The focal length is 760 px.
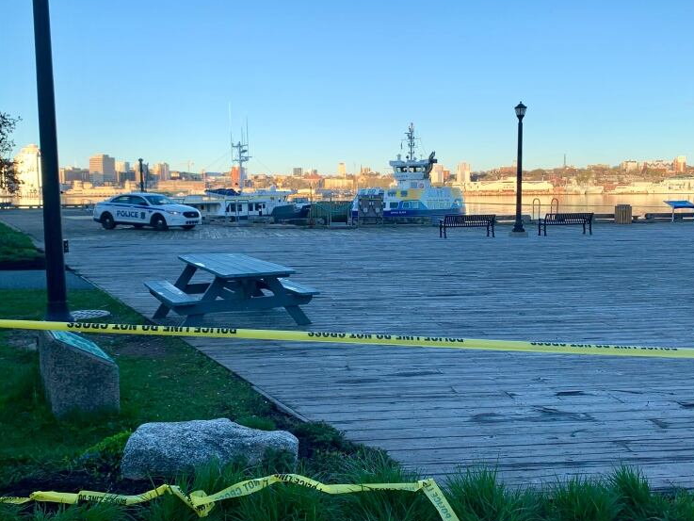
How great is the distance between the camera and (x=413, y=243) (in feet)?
71.4

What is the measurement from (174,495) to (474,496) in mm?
1352

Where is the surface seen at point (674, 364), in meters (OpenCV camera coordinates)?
(2.92, 0.92, 6.75)

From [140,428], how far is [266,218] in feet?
143

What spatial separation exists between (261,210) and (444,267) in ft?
118

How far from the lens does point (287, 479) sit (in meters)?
3.50

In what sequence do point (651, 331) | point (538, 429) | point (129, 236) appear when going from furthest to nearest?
point (129, 236) > point (651, 331) > point (538, 429)

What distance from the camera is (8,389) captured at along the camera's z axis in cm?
569

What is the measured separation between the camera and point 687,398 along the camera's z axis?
18.5ft

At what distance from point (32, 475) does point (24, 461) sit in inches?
11.8

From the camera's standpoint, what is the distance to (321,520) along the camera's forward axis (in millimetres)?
3244

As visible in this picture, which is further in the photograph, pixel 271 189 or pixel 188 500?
pixel 271 189

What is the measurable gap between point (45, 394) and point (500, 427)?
3.05 metres

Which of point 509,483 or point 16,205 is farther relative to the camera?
point 16,205

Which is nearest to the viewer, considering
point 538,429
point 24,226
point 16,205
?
point 538,429

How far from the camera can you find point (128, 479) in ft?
12.8

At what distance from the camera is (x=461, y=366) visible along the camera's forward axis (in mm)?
6652

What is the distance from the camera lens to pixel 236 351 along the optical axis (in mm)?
7285

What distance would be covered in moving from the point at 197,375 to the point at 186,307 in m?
1.70

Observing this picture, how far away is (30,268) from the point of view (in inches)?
582

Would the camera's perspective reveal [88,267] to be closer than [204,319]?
No

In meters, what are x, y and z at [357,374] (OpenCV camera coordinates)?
(0.09, 0.96, 6.39)

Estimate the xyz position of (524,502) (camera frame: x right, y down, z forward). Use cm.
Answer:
(81, 111, 349)
